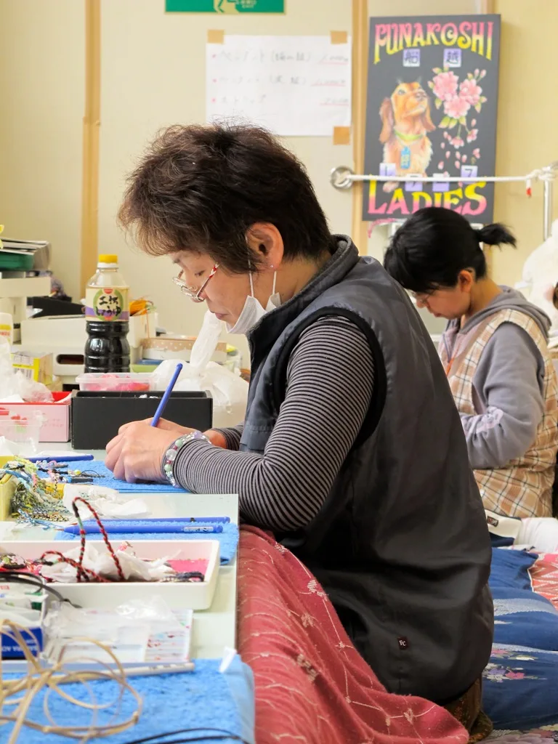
From the look of it, the cardboard box at 128,409 is 7 ft from the camera.
From the look of it, the spot at 391,504 is 6 ft from the camera.
From the look of it, the blue ballpoint pen at 146,529 is 5 ft from the camera.
From the look of it, the spot at 395,370 is 6 ft from the camera.
